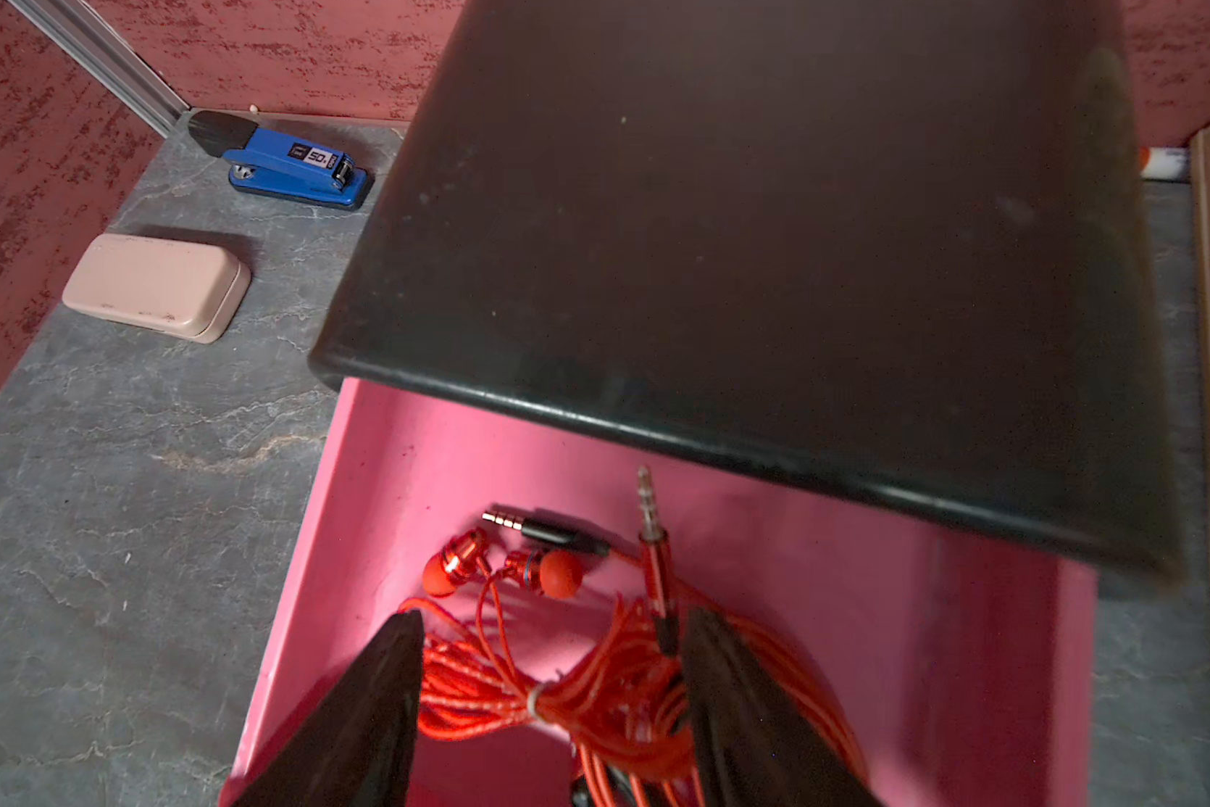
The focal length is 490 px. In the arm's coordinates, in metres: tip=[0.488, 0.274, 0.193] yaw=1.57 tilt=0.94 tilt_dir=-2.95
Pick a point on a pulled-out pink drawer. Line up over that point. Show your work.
Pulled-out pink drawer: pixel (943, 623)
Going straight down, the gripper lands at: (590, 633)
Gap right in the picture ≈ 0.084 m
Gap up in the picture ≈ 0.003 m
Picture right, in the arm's axes = (cos(yaw), sin(yaw)) = (cos(1.57), sin(1.57)) = (0.001, 1.000)
Picture up, in the arm's axes = (-sin(yaw), cos(yaw)) = (-1.000, 0.001)
Move = gap right × picture right + gap up × picture up = 0.084 × (0.001, 1.000) + 0.003 × (-1.000, 0.001) = (-0.003, 0.084) m
Target = tip + move = (0.488, 0.274) + (-0.003, 0.084) = (0.485, 0.358) m
Distance to move = √((-0.003)² + 0.084²) = 0.084 m
Already lined up (within 0.02 m)? 0.084 ≥ 0.02, so no
